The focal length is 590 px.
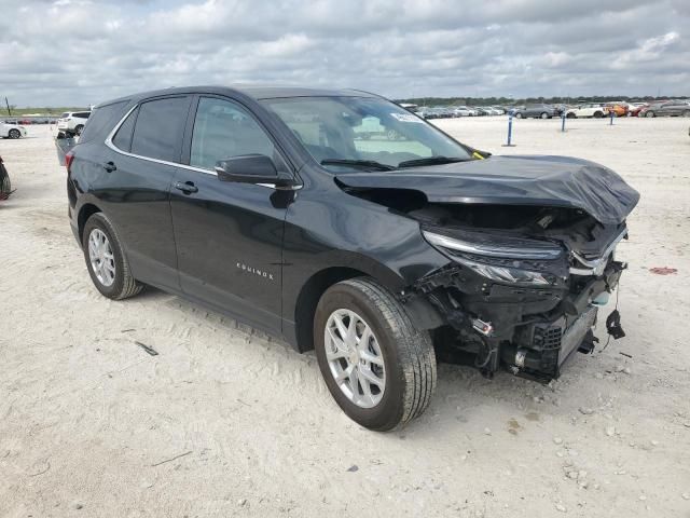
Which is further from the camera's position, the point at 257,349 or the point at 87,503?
the point at 257,349

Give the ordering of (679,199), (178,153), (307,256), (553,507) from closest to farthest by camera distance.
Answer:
1. (553,507)
2. (307,256)
3. (178,153)
4. (679,199)

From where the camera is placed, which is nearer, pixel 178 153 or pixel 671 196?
pixel 178 153

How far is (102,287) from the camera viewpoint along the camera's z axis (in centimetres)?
537

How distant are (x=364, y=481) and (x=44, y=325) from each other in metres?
3.24

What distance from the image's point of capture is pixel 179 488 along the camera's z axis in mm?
2811

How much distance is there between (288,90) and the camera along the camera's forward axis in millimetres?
4133

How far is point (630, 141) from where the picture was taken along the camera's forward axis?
2361cm

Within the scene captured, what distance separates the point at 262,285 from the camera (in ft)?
12.0

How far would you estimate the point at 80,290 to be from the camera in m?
5.64

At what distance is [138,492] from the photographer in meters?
2.78

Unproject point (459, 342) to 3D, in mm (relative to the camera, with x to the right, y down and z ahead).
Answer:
(624, 454, 3197)

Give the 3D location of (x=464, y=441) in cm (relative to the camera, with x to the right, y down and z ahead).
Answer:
(64, 99, 317)

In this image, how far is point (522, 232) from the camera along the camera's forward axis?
296cm

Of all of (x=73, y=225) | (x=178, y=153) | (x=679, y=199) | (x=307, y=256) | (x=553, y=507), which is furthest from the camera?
(x=679, y=199)

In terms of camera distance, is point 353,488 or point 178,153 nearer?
point 353,488

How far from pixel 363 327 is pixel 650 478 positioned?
1.57m

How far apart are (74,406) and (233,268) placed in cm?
125

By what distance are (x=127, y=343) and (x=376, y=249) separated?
7.93ft

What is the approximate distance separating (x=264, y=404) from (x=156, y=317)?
1807 millimetres

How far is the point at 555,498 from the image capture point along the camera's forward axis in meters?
2.73

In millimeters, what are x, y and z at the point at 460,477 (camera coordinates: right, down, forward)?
(567, 1068, 2879)

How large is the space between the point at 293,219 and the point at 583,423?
201 cm
